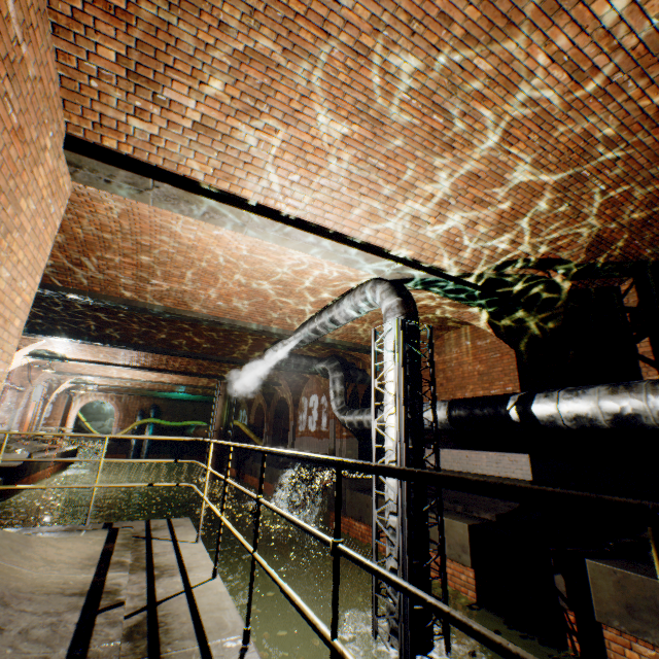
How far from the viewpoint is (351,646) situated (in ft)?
27.6

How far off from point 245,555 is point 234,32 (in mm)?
19417

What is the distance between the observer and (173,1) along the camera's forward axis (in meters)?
2.70

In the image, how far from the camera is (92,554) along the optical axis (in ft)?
11.5

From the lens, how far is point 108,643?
2.11 metres

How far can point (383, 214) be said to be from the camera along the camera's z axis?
4.86m

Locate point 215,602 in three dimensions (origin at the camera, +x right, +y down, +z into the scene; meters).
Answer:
(-1.00, 2.40, 2.89)

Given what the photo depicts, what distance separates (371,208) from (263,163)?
5.28ft

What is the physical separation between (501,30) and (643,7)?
3.21 feet

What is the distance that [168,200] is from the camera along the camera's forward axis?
4324 mm

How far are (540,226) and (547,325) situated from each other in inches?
110

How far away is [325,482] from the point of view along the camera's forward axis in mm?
12938

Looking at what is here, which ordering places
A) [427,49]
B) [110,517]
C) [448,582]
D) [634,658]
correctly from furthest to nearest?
[110,517]
[448,582]
[634,658]
[427,49]

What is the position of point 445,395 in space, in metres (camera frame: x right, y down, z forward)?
(3.55, 2.03, 10.09)

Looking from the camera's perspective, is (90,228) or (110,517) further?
(110,517)

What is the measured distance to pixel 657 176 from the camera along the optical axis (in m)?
4.20

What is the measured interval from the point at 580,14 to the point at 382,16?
5.11 feet

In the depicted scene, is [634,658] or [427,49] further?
[634,658]

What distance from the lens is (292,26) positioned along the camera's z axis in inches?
112

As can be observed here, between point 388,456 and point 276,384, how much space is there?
15.2 metres

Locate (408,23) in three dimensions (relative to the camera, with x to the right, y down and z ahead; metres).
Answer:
(0.66, -2.59, 2.78)

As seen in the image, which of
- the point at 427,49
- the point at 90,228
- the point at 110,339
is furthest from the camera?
the point at 110,339

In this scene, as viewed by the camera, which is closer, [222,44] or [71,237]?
[222,44]
